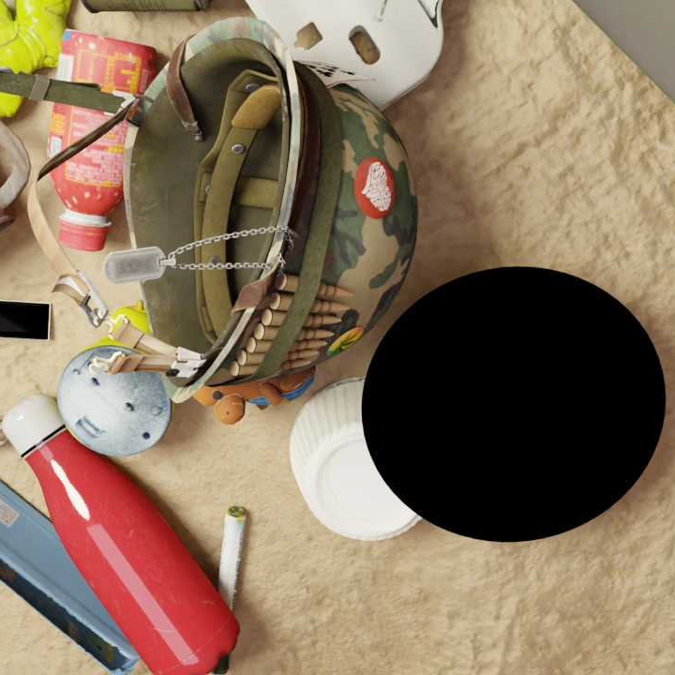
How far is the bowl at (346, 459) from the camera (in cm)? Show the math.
Edges: (322, 389), (385, 539)
Physical span ~ 11.5 cm
Apparent span = sqrt((385 - 322)**2 + (539 - 389)**2) = 163 px
Focal length ~ 860 px
Depth = focal length * physical span / apparent span = 860 * 11.5 / 163 = 60.7 cm
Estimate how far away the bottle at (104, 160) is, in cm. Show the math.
Edges: (114, 38), (69, 248)
Physical span ~ 14.1 cm
Apparent span = sqrt((114 - 69)**2 + (248 - 38)**2) = 215 px
Depth = focal length * physical span / apparent span = 860 * 14.1 / 215 = 56.4 cm
